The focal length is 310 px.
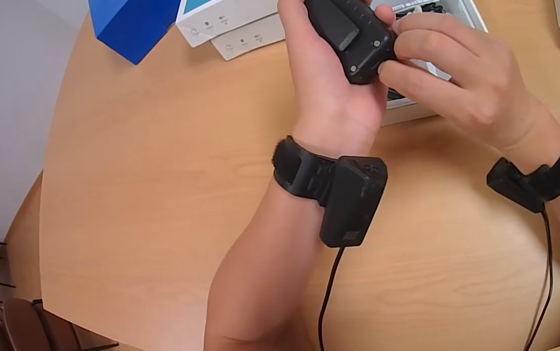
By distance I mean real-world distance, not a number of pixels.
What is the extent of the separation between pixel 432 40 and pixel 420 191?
0.655 feet

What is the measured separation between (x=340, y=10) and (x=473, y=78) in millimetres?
115

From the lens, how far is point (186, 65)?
0.515m

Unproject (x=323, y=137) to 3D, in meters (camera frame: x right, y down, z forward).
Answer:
(0.031, -0.027, 0.222)

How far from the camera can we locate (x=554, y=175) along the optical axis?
18.8 cm

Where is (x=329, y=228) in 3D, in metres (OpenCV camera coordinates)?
(0.035, 0.038, 0.218)

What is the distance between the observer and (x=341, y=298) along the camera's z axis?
1.103 ft

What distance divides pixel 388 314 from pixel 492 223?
15.5cm

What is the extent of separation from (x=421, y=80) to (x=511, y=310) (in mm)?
278

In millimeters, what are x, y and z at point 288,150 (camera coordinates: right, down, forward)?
(7, -18, 231)

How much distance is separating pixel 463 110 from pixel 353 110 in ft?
0.262

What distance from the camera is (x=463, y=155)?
304 mm

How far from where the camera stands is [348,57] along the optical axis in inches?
8.61

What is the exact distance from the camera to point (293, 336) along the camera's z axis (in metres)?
0.344

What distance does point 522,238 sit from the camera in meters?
0.259

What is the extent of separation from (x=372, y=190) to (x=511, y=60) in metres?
0.138

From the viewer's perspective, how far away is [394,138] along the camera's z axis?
347 mm

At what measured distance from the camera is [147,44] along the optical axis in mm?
557
